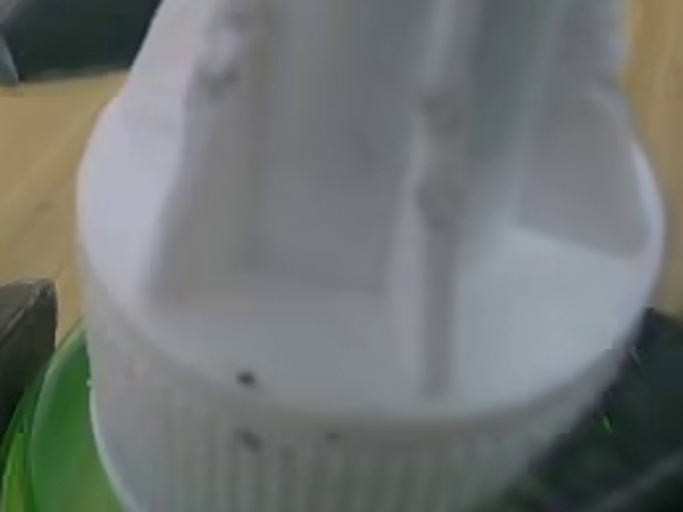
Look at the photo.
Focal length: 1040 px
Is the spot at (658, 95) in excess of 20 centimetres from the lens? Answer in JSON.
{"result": true}

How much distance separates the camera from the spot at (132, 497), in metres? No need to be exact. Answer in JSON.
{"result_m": 0.06}

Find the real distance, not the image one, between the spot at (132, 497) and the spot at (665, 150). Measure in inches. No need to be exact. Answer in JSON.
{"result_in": 11}

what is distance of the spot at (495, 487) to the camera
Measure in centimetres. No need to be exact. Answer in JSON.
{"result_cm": 6}

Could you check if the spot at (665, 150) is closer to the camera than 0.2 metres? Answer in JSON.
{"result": false}

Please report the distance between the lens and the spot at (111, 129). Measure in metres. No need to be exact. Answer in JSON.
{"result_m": 0.06}

